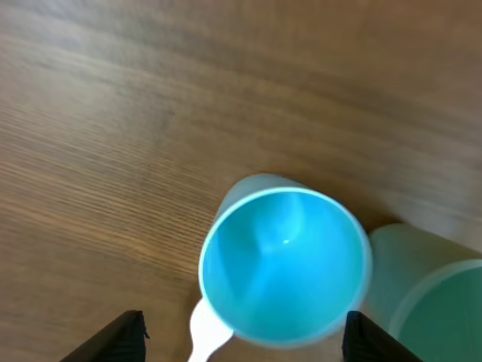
the white spoon gripper-relative location: left 0.9 inches, down 4.9 inches and forward 4.6 inches
lateral gap to the green cup near (459,304): right 5.2 inches
left or right the blue cup near (286,257): right
fingertip plane to the blue cup near (286,257): 5.0 inches
